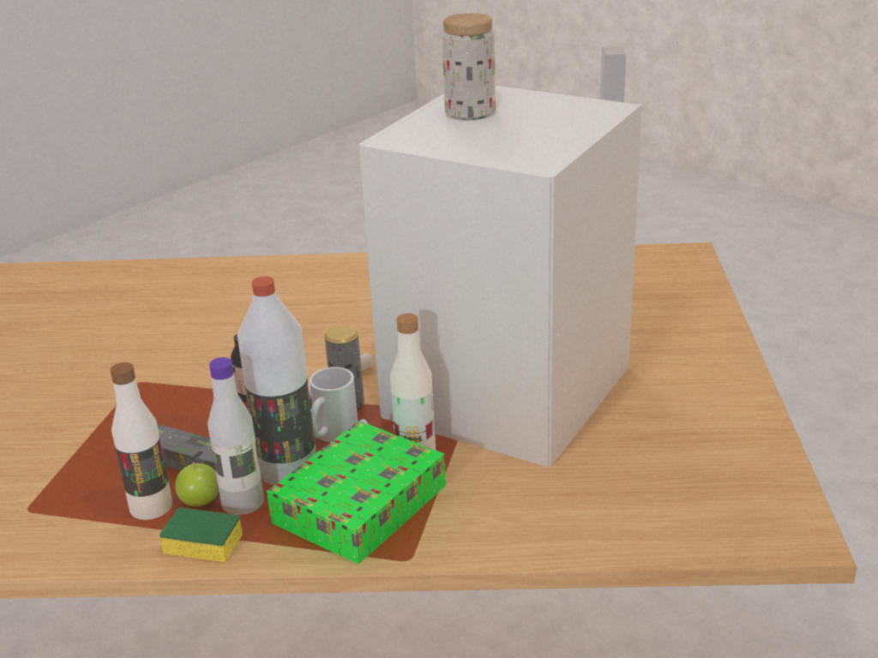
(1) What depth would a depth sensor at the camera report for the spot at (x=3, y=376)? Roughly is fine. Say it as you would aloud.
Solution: One hundred ninety-two centimetres
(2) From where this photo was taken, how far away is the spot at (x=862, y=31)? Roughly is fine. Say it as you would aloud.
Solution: Three hundred eighty-four centimetres
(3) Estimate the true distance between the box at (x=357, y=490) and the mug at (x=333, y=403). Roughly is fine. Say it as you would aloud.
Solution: Twenty centimetres
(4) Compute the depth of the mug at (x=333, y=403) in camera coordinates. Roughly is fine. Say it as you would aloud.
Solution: One hundred sixty-eight centimetres
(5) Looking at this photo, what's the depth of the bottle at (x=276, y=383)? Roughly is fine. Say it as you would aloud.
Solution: One hundred fifty-four centimetres
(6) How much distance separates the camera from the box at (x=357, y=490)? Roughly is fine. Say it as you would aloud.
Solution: One hundred fifty-one centimetres
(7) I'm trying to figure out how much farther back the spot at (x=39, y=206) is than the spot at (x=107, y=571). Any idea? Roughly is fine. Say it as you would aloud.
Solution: Two hundred sixty-seven centimetres
